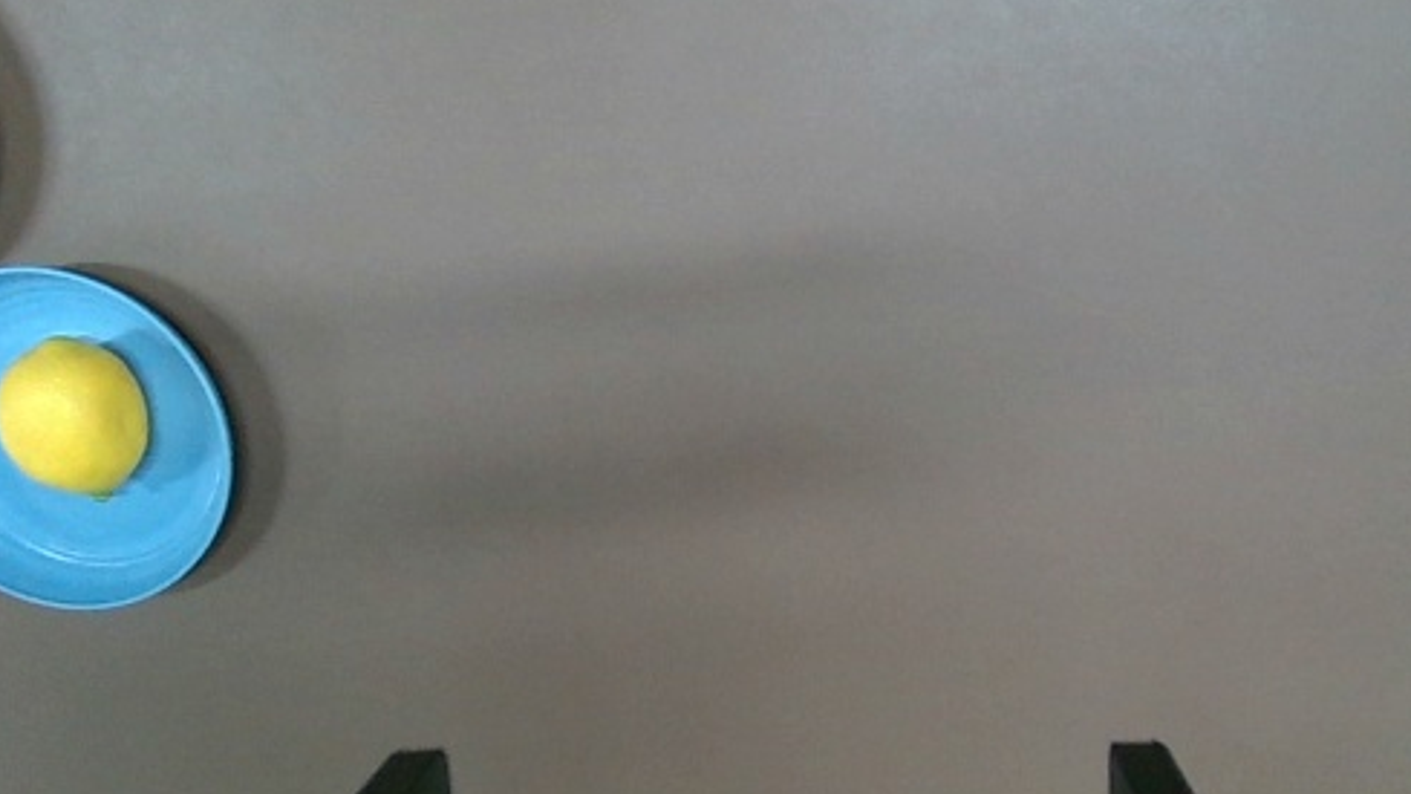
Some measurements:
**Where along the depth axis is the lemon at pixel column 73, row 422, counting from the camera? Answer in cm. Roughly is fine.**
58

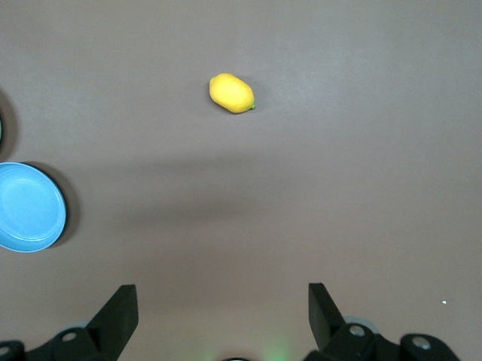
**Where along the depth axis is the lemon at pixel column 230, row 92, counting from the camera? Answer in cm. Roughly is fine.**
52

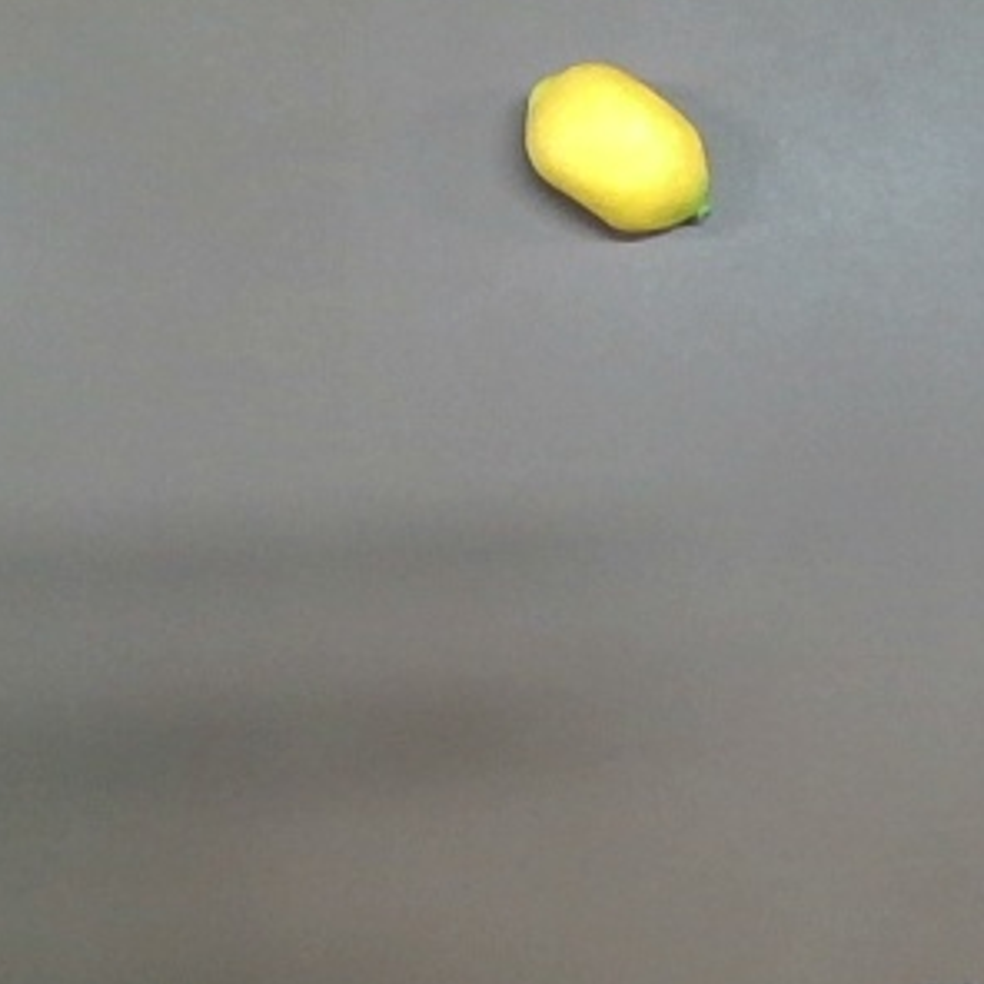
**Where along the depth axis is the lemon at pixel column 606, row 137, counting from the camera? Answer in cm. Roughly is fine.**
56

